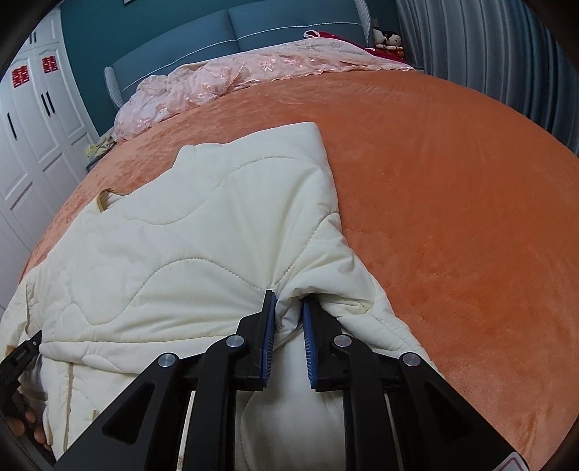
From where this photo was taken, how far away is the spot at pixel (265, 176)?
Approx. 0.159 meters

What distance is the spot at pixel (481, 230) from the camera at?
Approx. 0.128 meters

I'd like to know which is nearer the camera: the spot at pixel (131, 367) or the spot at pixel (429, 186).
The spot at pixel (131, 367)

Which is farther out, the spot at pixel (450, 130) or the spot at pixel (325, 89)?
The spot at pixel (325, 89)

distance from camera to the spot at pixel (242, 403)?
Approx. 0.081 meters

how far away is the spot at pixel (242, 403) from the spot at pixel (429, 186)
Approx. 0.213 meters

